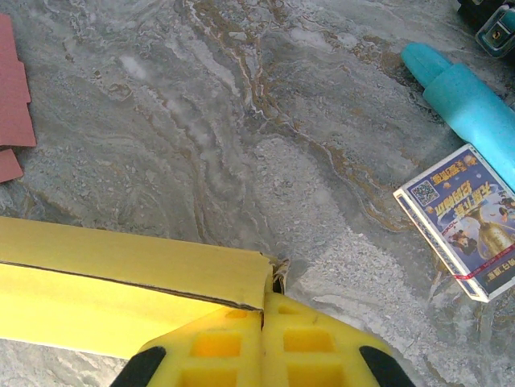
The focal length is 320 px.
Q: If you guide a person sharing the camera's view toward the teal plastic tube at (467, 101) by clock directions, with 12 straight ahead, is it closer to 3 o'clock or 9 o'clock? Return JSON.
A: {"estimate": "3 o'clock"}
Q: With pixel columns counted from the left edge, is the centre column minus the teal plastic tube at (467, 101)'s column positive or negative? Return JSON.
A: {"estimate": "negative"}
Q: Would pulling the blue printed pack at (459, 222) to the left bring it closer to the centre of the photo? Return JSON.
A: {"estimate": "yes"}
